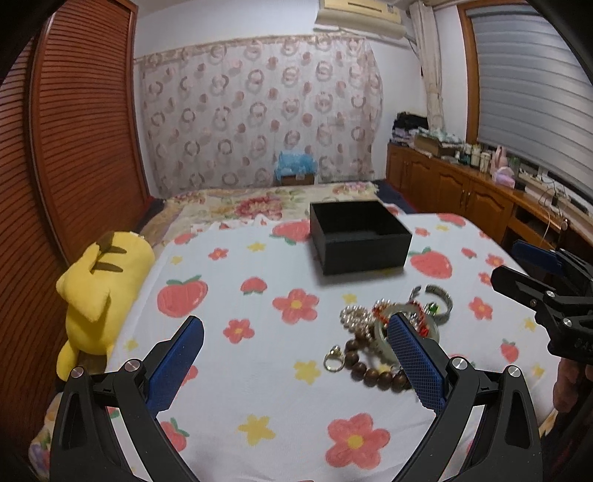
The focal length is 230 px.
1. So how much further back is point <176, 218> than point <408, 433>, then?
A: 11.4 inches
B: 35.7 inches
C: 20.2 inches
D: 6.5 inches
B: 35.7 inches
2. What's the distance from my viewpoint to point <451, 174>?
A: 51.3 inches
B: 9.0 inches
C: 28.7 inches
D: 16.0 inches
A: 51.3 inches
3. What distance is point <148, 207> from the camera at?
A: 27.6 inches
B: 42.9 inches
C: 17.7 inches
B: 42.9 inches
4. Is point <371, 208> at less than 20 inches from the camera?
A: No
B: Yes
B: Yes
5. For this image, is the camera closer to point <399, 178> or not, when compared with point <242, 440>?
A: Yes
B: No
B: No
